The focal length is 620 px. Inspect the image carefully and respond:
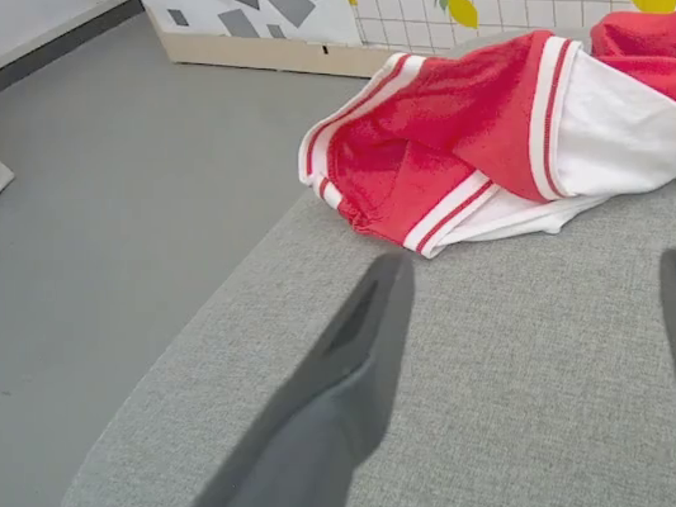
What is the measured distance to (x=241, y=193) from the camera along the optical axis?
1151 mm

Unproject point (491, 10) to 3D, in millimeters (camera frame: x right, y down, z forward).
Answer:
(261, -429, 1040)

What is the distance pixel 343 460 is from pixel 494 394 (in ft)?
0.601

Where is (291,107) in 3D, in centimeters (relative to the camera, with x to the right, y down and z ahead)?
(-9.1, -30.4, 133.1)

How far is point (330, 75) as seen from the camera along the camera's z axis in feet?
4.505

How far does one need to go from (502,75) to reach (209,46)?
4.333 ft

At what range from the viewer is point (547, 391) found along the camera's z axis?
0.242 m

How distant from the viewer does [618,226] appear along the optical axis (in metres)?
0.288

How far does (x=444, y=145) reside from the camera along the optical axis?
0.348 m

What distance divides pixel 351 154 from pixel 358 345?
32.5 cm

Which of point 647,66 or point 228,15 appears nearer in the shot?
point 647,66

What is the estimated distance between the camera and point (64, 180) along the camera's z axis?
4.509 feet

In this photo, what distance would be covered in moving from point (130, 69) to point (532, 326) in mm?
1658

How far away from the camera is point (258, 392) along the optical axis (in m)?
0.302

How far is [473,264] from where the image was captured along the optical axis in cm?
30.6

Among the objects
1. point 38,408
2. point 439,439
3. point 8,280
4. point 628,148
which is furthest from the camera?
point 8,280

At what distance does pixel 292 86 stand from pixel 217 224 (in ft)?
1.450

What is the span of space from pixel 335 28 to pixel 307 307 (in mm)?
1050

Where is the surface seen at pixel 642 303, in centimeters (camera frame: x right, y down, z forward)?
(13.2, 2.3, 25.1)

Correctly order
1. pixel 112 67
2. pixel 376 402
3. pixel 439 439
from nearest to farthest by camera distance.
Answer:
pixel 376 402 < pixel 439 439 < pixel 112 67

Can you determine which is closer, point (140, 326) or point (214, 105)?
point (140, 326)

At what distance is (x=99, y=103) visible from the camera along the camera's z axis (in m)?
1.617

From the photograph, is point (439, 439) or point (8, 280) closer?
point (439, 439)
